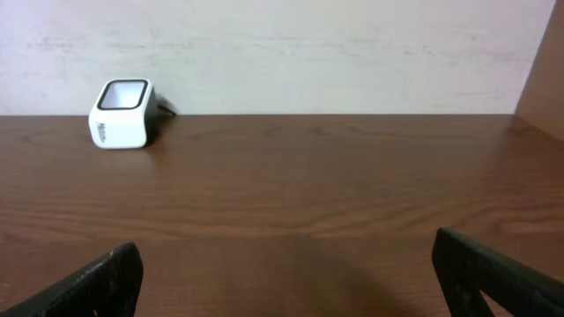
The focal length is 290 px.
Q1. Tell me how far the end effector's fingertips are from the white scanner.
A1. 45 centimetres

